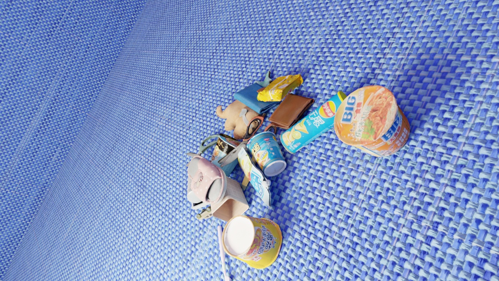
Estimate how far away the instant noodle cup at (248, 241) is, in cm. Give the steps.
Endpoints: (221, 240), (282, 240)
Actual span ≈ 16.3 cm
Span in pixels = 282 - 221 = 61 px
Focal length ≈ 360 px
Distance = focal length × actual span / span in pixels = 360 × 16.3 / 61 = 96.2 cm
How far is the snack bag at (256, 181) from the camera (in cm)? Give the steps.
Endpoints: (242, 148), (269, 207)
Actual span ≈ 19.4 cm
Span in pixels = √((269 - 242)² + (207 - 148)²) = 65 px
Distance = focal length × actual span / span in pixels = 360 × 19.4 / 65 = 107.4 cm
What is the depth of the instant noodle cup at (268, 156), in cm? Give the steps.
Endpoints: (258, 133), (274, 176)
Actual span ≈ 13.4 cm
Span in pixels = √((274 - 258)² + (176 - 133)²) = 46 px
Distance = focal length × actual span / span in pixels = 360 × 13.4 / 46 = 104.9 cm
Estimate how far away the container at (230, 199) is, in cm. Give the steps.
Endpoints: (237, 182), (216, 217)
Actual span ≈ 13.0 cm
Span in pixels = √((237 - 216)² + (217 - 182)²) = 41 px
Distance = focal length × actual span / span in pixels = 360 × 13.0 / 41 = 114.1 cm
